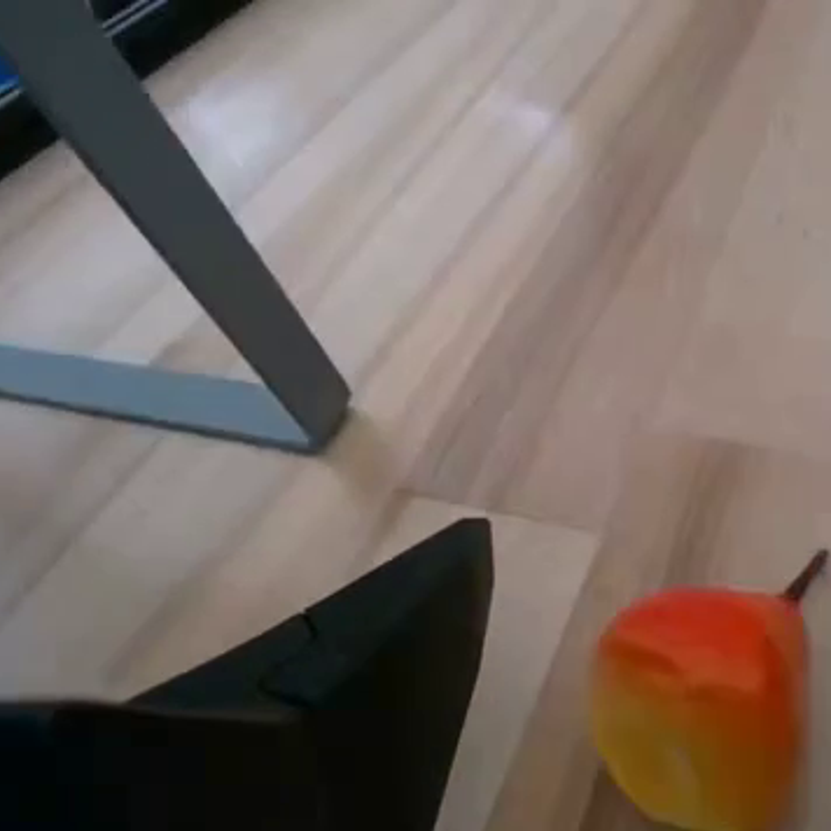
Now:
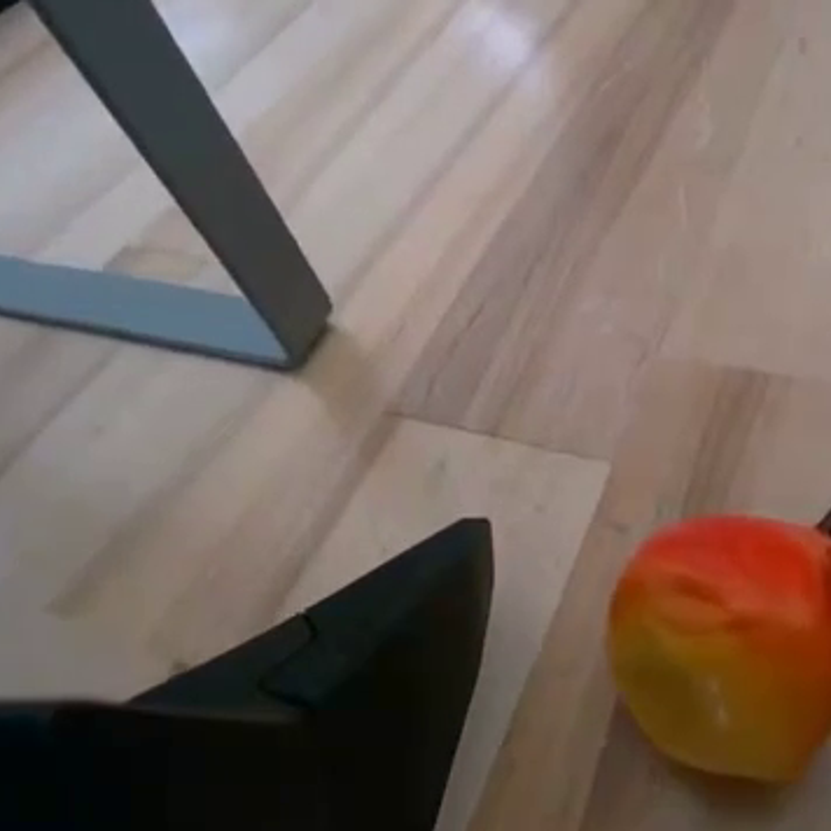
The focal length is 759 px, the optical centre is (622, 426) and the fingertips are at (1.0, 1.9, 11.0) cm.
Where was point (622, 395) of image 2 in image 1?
[612, 469]
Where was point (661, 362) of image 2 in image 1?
[650, 436]
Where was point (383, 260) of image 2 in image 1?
[401, 344]
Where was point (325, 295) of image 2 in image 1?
[342, 381]
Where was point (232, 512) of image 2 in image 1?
[262, 585]
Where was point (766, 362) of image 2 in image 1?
[747, 434]
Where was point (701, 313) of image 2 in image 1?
[688, 389]
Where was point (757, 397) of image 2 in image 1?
[737, 468]
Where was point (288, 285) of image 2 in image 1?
[306, 373]
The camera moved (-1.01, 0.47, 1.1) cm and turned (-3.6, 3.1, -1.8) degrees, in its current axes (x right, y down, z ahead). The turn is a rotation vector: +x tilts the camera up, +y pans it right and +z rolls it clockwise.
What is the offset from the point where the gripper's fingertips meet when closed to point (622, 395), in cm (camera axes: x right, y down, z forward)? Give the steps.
Match in image 1: (612, 469)
Lens distortion: small
With the camera's turn undone = (612, 469) rotated by (3.6, -3.1, 1.8) degrees = (570, 420)
Disparity in x = 570 - 622 = -52 px
Pixels from centre = 570 - 622 = -52 px
Depth = (focal length * move right - pixels from centre * move ahead) / disparity = (759 * (-1.01) - (-52) * 1.1) / (-52) = (-766.59 - (-57.2)) / (-52) = -709.39 / (-52) = 13.6 cm
Right of the camera = (x - centre x) * depth / focal length = (622 - 622) * 13.6 / 759 = 0.0 cm
Down from the camera = (y - centre y) * depth / focal length = (395 - 426) * 13.6 / 759 = -0.6 cm
From the fingertips = (right, down, depth) - fingertips = (0.0, -0.6, 13.6) - (1.0, 1.9, 11.0) = (-1.0, -2.5, 2.6) cm
If I closed now, would that point be between the fingertips? no
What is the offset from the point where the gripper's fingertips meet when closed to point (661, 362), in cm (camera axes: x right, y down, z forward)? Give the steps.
Match in image 1: (650, 436)
Lens distortion: small
With the camera's turn undone = (650, 436) rotated by (3.6, -3.1, 1.8) degrees = (609, 389)
Disparity in x = 609 - 661 = -52 px
Pixels from centre = 609 - 622 = -13 px
Depth = (focal length * move right - pixels from centre * move ahead) / disparity = (759 * (-1.01) - (-13) * 1.1) / (-52) = (-766.59 - (-14.3)) / (-52) = -752.29 / (-52) = 14.5 cm
Right of the camera = (x - centre x) * depth / focal length = (661 - 622) * 14.5 / 759 = 0.7 cm
Down from the camera = (y - centre y) * depth / focal length = (362 - 426) * 14.5 / 759 = -1.2 cm
From the fingertips = (right, down, depth) - fingertips = (0.7, -1.2, 14.5) - (1.0, 1.9, 11.0) = (-0.3, -3.1, 3.5) cm
If I closed now, would that point be between the fingertips? no
